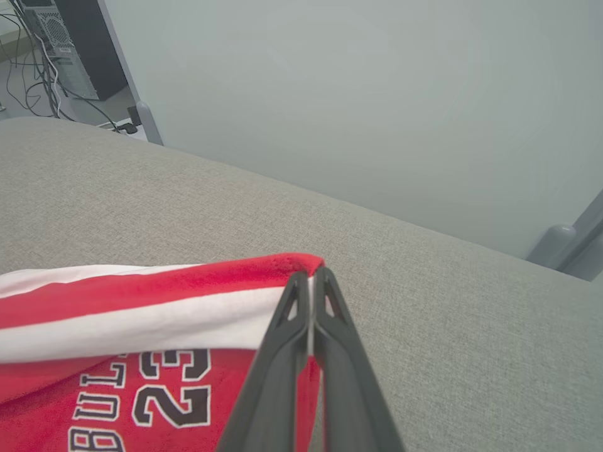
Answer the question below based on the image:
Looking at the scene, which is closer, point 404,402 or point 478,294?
point 404,402

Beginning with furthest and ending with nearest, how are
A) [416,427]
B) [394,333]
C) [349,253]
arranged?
[349,253]
[394,333]
[416,427]

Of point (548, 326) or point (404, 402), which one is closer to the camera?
point (404, 402)

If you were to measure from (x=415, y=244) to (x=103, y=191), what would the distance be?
0.329 meters

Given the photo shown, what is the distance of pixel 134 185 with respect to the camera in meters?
0.351

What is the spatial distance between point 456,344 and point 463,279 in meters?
0.066

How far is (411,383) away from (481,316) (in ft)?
0.271

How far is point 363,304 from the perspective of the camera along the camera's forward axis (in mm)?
228

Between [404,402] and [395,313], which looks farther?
[395,313]

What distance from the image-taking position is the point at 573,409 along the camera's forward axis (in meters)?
0.173

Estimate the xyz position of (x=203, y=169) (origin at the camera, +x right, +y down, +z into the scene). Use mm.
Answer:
(-119, -67, 385)

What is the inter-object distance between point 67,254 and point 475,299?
0.342 meters

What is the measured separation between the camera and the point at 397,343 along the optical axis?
20.4cm

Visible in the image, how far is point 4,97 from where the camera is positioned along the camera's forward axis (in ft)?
5.398

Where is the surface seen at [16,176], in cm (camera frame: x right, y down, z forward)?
(-33.8, -5.9, 36.9)

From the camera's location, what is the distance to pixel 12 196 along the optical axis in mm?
335

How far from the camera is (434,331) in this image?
8.37 inches

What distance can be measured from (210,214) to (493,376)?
27.0 cm

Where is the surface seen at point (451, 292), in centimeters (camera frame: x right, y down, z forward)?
(11.9, 5.3, 24.0)

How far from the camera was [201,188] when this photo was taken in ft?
1.142

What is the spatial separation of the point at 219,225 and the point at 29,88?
212.8cm

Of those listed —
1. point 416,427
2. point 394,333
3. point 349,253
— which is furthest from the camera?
point 349,253

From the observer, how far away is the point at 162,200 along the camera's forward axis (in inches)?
12.90
